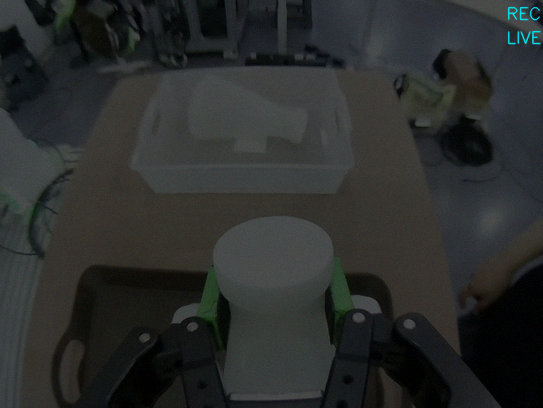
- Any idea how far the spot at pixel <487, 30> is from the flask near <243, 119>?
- Approx. 422 centimetres
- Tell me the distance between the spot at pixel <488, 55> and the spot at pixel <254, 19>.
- Approx. 240 centimetres
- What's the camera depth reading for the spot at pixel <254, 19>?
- Approx. 233 centimetres
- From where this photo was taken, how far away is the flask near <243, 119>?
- Approx. 43 centimetres
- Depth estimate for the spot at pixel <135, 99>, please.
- Approx. 55 centimetres
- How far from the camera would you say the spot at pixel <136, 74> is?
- Approx. 204 centimetres
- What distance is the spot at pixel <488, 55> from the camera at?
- Approx. 233 centimetres
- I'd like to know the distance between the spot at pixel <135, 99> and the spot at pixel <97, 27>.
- Approx. 209 centimetres
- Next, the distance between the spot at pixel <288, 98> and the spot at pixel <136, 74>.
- Approx. 206 centimetres
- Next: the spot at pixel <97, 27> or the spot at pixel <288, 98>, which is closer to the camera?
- The spot at pixel <288, 98>
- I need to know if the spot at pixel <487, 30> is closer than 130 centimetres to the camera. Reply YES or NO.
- NO
